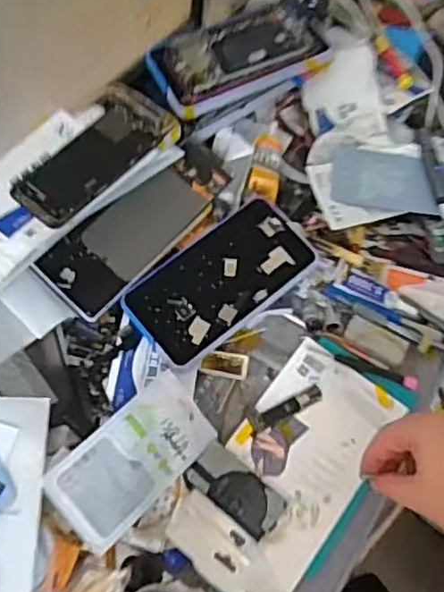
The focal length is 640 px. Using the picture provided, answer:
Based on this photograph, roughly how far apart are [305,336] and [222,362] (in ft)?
0.286

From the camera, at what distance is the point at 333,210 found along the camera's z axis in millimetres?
673

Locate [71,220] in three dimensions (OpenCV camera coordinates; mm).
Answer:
(-136, -69, 582)

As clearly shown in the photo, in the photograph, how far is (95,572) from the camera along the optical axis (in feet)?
1.769

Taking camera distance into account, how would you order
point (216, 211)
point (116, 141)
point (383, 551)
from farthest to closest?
point (383, 551)
point (216, 211)
point (116, 141)

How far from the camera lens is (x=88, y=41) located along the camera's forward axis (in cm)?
60.8

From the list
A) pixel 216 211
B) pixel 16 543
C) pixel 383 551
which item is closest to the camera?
pixel 16 543

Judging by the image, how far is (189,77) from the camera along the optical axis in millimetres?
675

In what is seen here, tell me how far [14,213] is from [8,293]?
77 mm

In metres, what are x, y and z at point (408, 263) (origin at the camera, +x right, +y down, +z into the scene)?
(0.198, -0.035, 0.685)

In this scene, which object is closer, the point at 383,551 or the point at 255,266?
the point at 255,266

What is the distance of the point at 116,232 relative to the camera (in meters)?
0.650

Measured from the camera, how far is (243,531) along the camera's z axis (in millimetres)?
569

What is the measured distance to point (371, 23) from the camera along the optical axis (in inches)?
30.01

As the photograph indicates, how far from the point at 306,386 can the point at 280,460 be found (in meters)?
0.074

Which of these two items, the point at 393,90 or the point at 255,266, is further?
the point at 393,90

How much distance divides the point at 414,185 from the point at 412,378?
0.683ft

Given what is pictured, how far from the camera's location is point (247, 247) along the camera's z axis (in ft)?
2.152

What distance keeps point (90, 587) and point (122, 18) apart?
51.7 cm

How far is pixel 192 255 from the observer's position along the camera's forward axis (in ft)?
2.141

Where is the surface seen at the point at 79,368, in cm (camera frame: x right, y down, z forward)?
(-13.6, 6.9, 61.4)

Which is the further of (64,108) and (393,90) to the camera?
(393,90)

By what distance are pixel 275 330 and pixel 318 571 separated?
22.3cm
